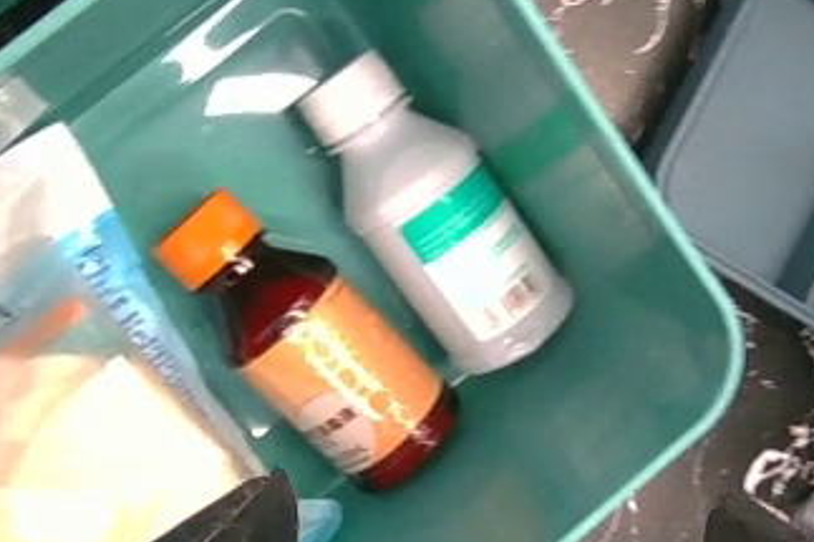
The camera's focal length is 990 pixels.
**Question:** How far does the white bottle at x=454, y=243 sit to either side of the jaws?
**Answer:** left 0.6 in

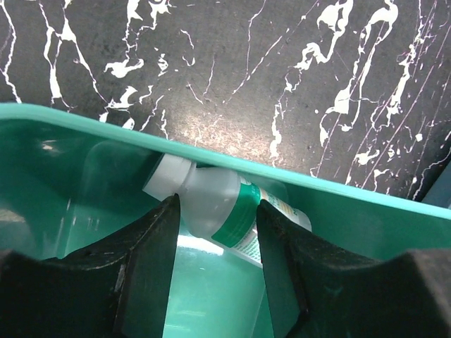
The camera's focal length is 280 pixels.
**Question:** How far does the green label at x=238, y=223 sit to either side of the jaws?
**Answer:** right 0.4 in

